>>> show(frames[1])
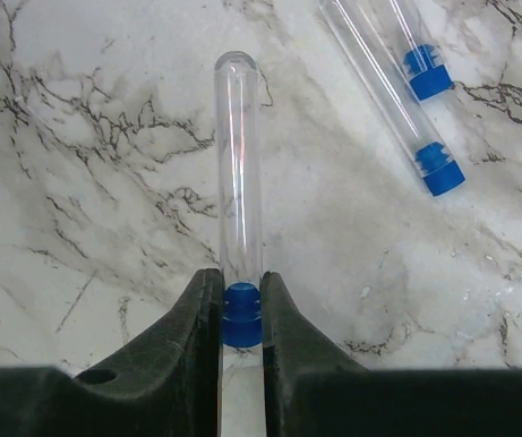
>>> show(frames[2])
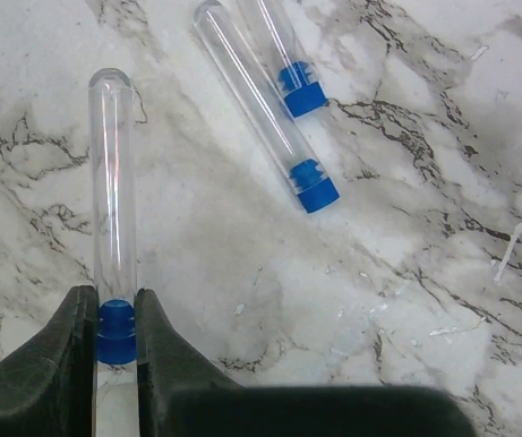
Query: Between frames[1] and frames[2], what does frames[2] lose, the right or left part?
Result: left
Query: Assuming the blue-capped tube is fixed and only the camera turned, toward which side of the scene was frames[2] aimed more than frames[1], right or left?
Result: right
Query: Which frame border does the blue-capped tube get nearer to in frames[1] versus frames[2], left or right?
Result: right
